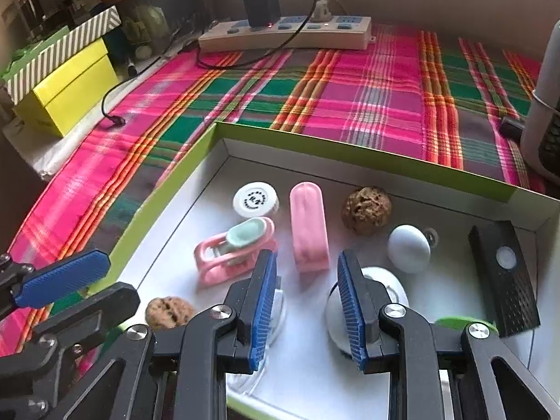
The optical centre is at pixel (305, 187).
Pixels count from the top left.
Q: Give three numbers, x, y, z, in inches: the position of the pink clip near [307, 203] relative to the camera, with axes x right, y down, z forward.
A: [0.1, 0.3, 5.9]
